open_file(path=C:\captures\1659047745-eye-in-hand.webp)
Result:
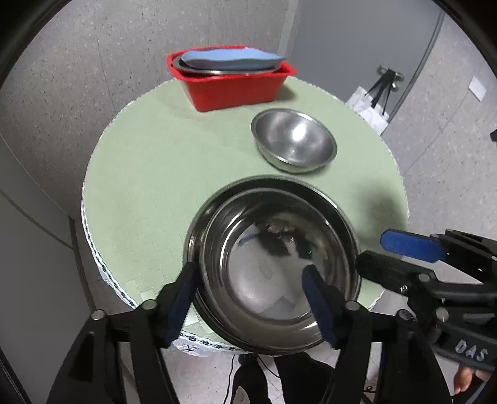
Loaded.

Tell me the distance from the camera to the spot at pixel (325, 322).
7.2 centimetres
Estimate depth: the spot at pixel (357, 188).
25.8 centimetres
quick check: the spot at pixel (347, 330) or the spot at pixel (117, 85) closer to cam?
The spot at pixel (347, 330)
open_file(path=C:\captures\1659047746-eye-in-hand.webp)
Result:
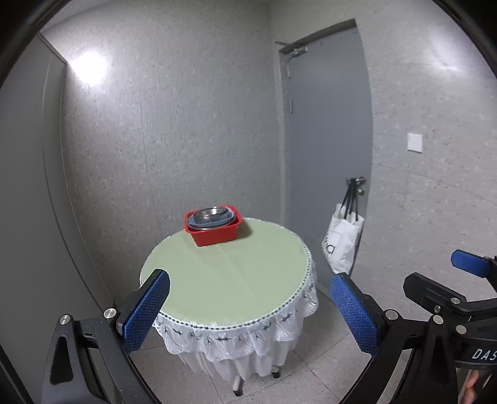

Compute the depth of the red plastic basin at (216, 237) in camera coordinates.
77.7 centimetres
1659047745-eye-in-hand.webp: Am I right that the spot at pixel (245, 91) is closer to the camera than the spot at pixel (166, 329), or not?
No
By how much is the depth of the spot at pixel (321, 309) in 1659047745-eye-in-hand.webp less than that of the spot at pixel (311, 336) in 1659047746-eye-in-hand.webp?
119.4 centimetres
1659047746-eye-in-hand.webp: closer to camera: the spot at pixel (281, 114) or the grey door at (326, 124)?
The grey door at (326, 124)
